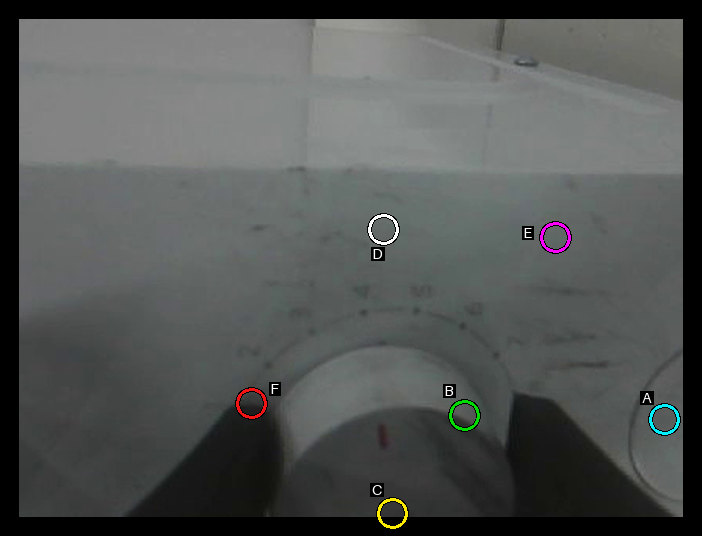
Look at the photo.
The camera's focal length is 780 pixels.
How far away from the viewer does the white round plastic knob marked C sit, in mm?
111 millimeters
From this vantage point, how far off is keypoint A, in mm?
138 millimeters
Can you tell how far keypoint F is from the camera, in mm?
122 millimeters
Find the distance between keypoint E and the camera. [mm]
122 millimeters
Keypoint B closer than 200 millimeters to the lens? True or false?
true
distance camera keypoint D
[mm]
116 millimeters
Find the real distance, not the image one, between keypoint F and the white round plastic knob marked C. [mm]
28 millimeters
